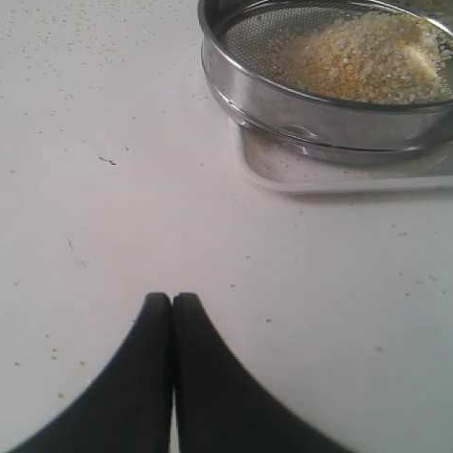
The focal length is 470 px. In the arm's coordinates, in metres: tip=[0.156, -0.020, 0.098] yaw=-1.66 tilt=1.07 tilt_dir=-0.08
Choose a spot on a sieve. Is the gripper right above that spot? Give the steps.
Sieve: pixel (310, 113)
Spot straight below the gripper: (171, 444)
Offset right in the picture ≈ 0.080 m
Offset up in the picture ≈ 0.159 m
Picture right, in the arm's axes = (cos(yaw), sin(yaw)) = (cos(-1.66), sin(-1.66)) = (-0.089, -0.996)
Picture up, in the arm's axes = (-sin(yaw), cos(yaw)) = (0.996, -0.089)
Move = offset right × picture right + offset up × picture up = 0.080 × (-0.089, -0.996) + 0.159 × (0.996, -0.089) = (0.151, -0.094) m
Goal = tip + move = (0.156, -0.020) + (0.151, -0.094) = (0.307, -0.114) m
Length of the move = √(0.151² + (-0.094)²) = 0.178 m
Lined up (within 0.02 m)? 0.178 ≥ 0.02, so no
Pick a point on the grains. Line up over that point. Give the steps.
Grains: pixel (363, 60)
Spot straight below the gripper: (171, 444)
Offset right in the picture ≈ 0.132 m
Offset up in the picture ≈ 0.229 m
Picture right, in the arm's axes = (cos(yaw), sin(yaw)) = (cos(-1.66), sin(-1.66)) = (-0.089, -0.996)
Picture up, in the arm's axes = (-sin(yaw), cos(yaw)) = (0.996, -0.089)
Move = offset right × picture right + offset up × picture up = 0.132 × (-0.089, -0.996) + 0.229 × (0.996, -0.089) = (0.216, -0.152) m
Goal = tip + move = (0.156, -0.020) + (0.216, -0.152) = (0.372, -0.172) m
Length of the move = √(0.216² + (-0.152)²) = 0.264 m
Already lined up (within 0.02 m)? 0.264 ≥ 0.02, so no
